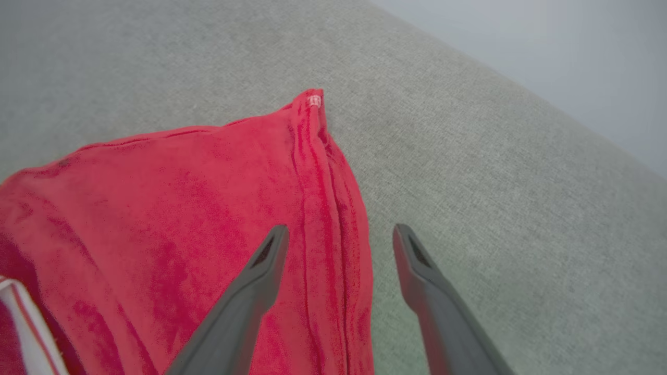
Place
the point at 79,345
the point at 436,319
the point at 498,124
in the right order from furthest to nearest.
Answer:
the point at 498,124 > the point at 79,345 > the point at 436,319

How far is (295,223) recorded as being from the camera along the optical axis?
15.3 cm

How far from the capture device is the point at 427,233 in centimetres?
16.1

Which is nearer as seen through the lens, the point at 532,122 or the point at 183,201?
the point at 183,201

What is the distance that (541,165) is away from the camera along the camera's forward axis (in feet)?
0.611

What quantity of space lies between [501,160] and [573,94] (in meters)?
0.255

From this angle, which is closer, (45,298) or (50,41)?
(45,298)

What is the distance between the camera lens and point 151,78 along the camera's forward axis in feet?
0.671

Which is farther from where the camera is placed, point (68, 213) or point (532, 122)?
point (532, 122)

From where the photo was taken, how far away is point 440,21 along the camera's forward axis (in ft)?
1.150

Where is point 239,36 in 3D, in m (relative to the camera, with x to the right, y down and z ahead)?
(-0.080, -0.133, 0.224)

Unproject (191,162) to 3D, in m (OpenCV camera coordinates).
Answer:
(-0.092, -0.016, 0.169)

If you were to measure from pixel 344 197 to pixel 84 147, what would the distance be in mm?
186

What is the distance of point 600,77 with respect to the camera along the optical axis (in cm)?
28.8

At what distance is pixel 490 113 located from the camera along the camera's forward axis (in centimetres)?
20.3

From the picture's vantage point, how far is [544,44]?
11.77 inches

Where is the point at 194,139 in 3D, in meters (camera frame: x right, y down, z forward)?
(-0.093, -0.033, 0.175)

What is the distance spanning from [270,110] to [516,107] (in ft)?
0.657

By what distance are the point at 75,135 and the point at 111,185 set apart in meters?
0.069

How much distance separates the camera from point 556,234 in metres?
0.166

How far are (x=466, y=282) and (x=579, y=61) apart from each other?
1.071ft

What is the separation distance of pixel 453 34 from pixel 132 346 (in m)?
0.463

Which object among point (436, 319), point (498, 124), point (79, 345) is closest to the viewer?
point (436, 319)
